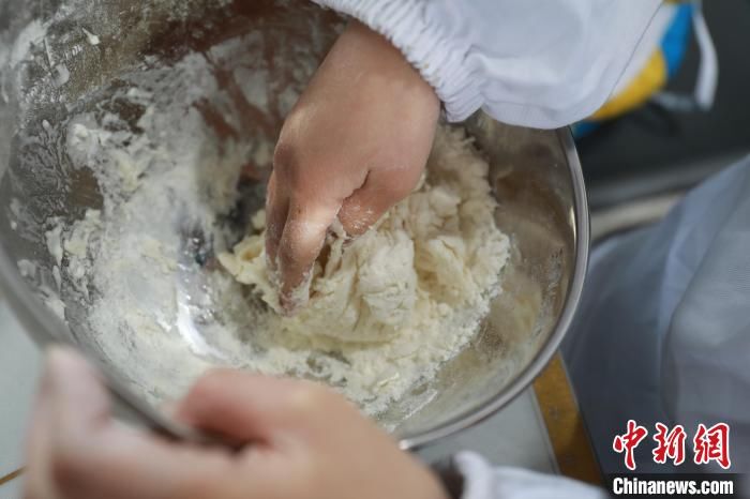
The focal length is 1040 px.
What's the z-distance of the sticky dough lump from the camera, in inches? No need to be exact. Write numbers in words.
twenty inches
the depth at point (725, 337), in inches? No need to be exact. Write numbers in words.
twenty inches
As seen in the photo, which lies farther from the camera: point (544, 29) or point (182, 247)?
point (182, 247)
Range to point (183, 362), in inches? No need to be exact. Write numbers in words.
twenty inches
